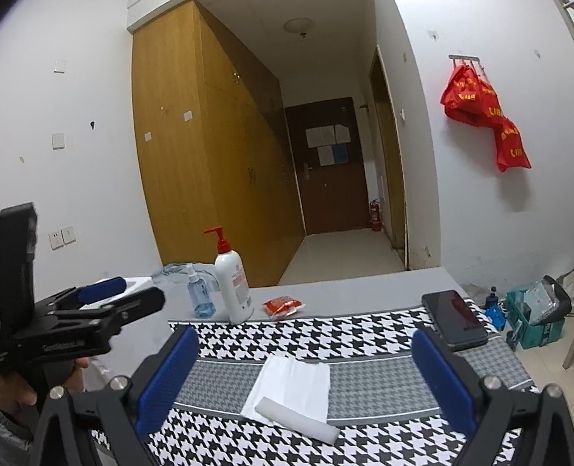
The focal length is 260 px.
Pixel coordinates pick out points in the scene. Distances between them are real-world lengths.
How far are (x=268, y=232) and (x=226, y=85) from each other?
1.399 metres

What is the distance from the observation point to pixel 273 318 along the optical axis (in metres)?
0.507

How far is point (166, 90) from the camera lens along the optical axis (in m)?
1.460

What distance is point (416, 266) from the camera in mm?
1829

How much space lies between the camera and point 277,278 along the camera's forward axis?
256.4 cm

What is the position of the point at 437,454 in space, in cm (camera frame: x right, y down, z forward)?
(14.8, 22.0, 15.3)

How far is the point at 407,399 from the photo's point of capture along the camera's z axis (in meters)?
0.243

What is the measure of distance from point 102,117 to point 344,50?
291.3 cm

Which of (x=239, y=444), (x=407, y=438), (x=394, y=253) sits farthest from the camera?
(x=394, y=253)

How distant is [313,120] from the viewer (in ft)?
12.199

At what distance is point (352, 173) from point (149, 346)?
3801 millimetres

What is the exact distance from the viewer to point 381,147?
9.051 feet

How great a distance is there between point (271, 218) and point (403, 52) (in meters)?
1.933

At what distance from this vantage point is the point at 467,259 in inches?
47.72

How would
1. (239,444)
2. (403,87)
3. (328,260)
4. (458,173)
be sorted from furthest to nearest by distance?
(328,260) > (403,87) > (458,173) > (239,444)

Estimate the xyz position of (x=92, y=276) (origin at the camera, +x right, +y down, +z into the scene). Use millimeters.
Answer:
(-1123, 219, 1165)

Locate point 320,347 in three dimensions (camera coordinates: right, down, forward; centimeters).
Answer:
(5.3, 18.4, 38.9)

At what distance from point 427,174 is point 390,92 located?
36.23 inches

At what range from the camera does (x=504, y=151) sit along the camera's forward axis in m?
0.944

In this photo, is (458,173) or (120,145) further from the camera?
(120,145)

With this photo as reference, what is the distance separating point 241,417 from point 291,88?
4217mm

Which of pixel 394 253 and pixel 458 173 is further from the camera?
pixel 394 253

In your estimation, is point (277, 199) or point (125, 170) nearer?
point (125, 170)
